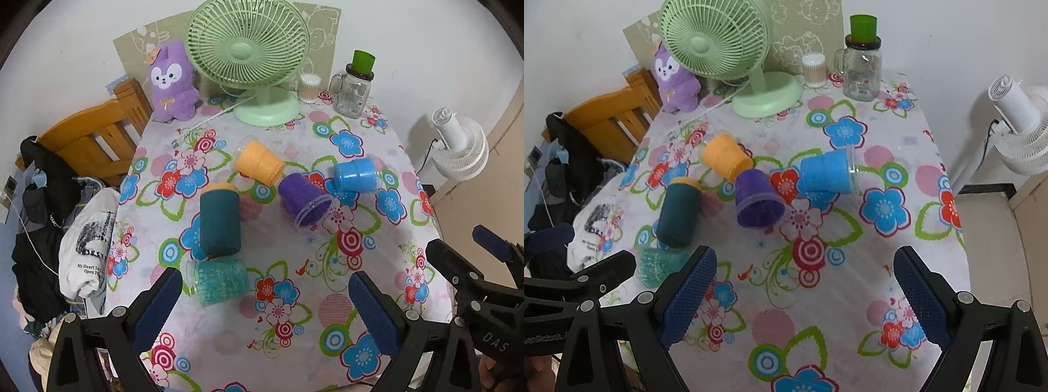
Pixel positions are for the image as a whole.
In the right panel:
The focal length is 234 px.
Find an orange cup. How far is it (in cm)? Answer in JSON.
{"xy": [727, 158], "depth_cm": 36.6}
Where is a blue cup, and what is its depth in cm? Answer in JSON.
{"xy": [828, 172], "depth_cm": 32.5}
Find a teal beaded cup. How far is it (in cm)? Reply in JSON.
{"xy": [661, 265], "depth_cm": 27.2}
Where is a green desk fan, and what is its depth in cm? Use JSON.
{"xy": [719, 47], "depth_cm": 30.6}
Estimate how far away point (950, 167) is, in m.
0.872
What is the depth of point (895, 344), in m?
0.232
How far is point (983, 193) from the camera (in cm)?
107.6
